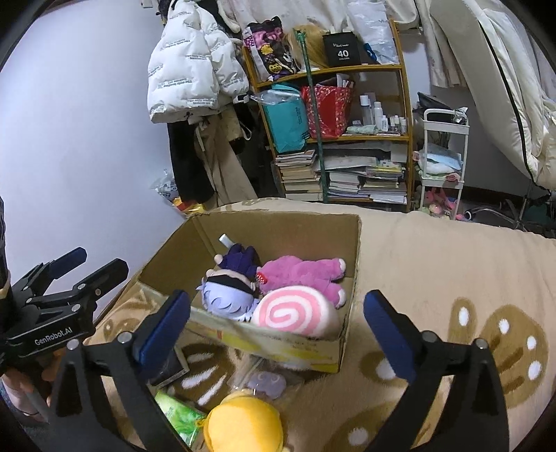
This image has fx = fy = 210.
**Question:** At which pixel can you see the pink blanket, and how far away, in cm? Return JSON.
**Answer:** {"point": null, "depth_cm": null}

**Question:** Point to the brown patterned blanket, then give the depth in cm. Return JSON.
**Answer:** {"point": [452, 264], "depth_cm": 25.0}

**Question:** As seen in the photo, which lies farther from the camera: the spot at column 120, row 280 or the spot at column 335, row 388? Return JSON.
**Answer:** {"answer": "spot at column 335, row 388"}

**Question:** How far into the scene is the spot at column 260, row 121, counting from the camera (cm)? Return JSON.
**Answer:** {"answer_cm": 109.0}

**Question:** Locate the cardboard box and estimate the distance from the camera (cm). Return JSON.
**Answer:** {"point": [351, 243], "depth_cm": 24.7}

